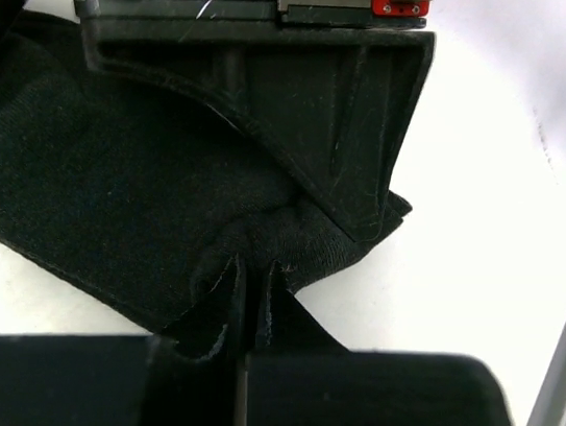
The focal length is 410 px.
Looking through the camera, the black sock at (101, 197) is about 15 centimeters away.
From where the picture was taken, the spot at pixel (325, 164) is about 14 centimeters away.
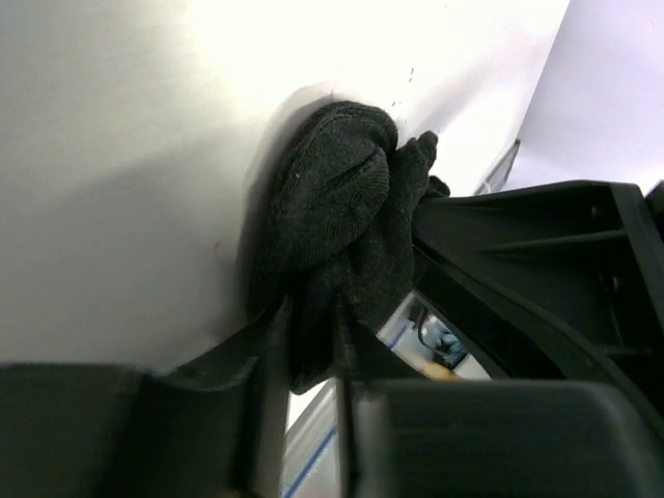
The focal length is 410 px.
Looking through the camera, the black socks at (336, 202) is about 13 centimeters away.
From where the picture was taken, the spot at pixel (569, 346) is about 12 centimeters away.
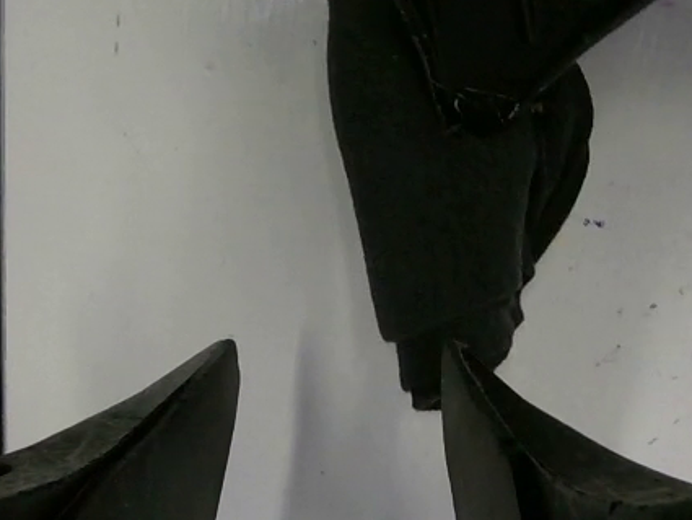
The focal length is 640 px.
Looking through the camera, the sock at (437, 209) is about 16 centimeters away.
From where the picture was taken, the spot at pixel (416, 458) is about 21 centimeters away.
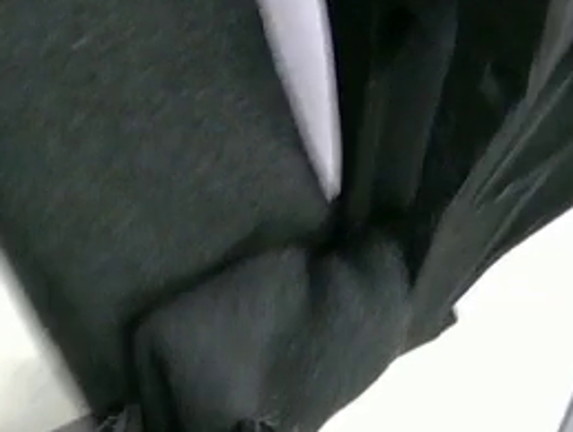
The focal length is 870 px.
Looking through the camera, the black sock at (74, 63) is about 15 centimeters away.
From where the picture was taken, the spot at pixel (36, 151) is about 14 centimeters away.
